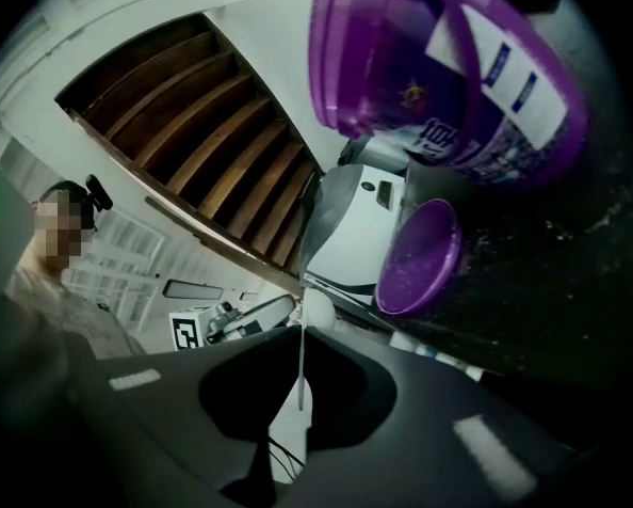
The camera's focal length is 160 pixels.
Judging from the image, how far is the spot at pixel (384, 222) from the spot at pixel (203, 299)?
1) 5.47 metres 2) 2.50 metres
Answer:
2)
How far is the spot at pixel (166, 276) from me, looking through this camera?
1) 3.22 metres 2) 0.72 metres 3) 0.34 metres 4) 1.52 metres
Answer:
4)
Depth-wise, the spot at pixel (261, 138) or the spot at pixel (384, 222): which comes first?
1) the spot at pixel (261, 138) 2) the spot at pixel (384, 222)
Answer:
2)
